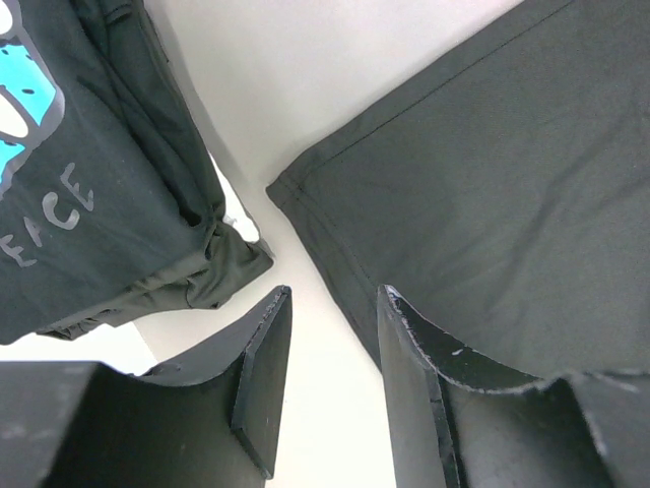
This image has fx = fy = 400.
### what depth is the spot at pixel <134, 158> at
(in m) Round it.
Close to 0.20 m.

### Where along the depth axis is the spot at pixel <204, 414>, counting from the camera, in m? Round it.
Its depth is about 0.05 m.

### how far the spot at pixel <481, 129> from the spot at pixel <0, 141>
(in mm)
Around 281 mm.

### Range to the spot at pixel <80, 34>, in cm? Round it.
Estimated at 19 cm.

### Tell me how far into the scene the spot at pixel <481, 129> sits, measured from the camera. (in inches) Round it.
The depth is 9 in.

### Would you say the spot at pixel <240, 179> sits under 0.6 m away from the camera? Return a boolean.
true

